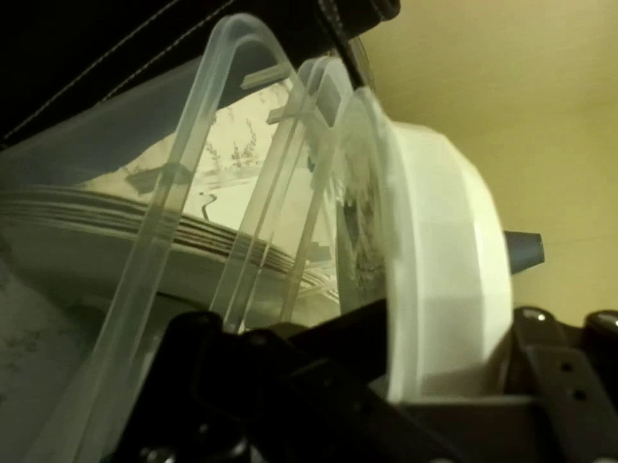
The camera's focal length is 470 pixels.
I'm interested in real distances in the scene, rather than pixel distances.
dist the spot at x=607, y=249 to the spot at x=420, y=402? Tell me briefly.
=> roughly 201.7cm
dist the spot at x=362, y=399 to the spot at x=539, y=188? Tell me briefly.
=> roughly 213.5cm
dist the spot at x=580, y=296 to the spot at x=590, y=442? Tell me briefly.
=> roughly 195.6cm
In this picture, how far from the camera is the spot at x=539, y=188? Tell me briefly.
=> About 197.6cm from the camera.
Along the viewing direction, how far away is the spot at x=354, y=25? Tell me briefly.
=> I'd estimate 32.5cm.
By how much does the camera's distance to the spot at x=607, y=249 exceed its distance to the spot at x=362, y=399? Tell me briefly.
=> About 167.2cm.
